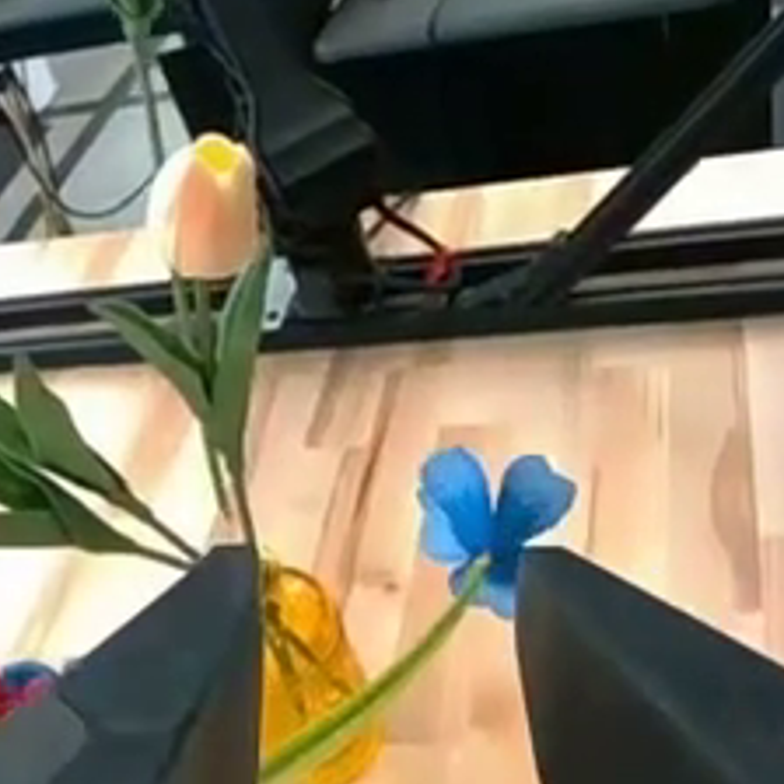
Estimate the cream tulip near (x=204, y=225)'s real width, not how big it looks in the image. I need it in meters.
About 0.032 meters, judging by the image.

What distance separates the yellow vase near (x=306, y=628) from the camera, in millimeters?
The camera is 492 millimeters from the yellow vase near (x=306, y=628).

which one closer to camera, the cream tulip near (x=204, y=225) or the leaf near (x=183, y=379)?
Going with the cream tulip.

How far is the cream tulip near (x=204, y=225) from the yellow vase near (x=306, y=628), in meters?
~0.225 meters

